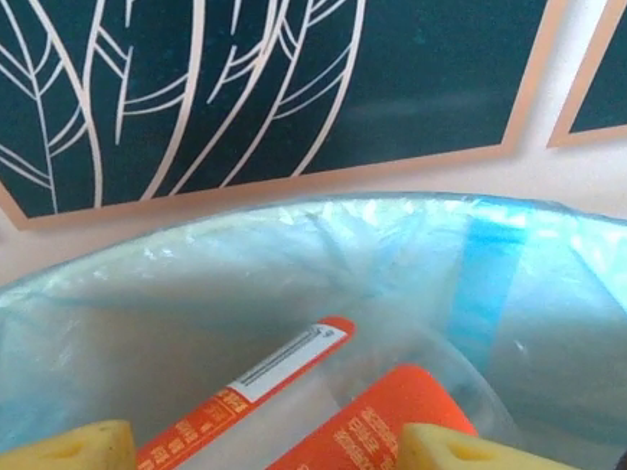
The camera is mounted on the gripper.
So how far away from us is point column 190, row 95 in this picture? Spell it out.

Three hundred millimetres

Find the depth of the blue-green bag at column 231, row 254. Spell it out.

One hundred eighteen millimetres

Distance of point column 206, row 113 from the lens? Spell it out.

Three hundred eleven millimetres

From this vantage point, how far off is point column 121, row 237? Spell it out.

Three hundred eighty-four millimetres

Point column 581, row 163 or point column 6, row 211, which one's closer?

Point column 6, row 211

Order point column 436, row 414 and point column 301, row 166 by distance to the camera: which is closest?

Point column 436, row 414

